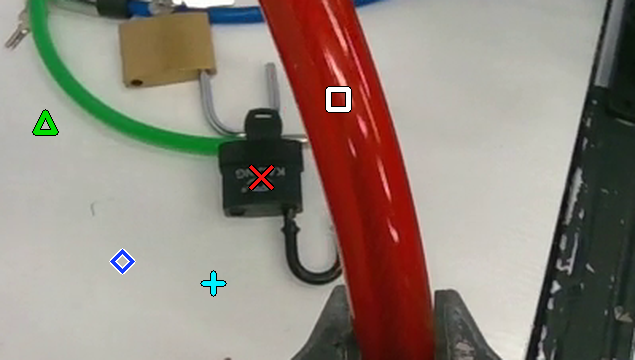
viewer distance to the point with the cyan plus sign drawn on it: 46.1 centimetres
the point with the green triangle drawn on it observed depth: 52.8 centimetres
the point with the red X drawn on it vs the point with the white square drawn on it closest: the point with the white square drawn on it
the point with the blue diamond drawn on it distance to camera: 47.3 centimetres
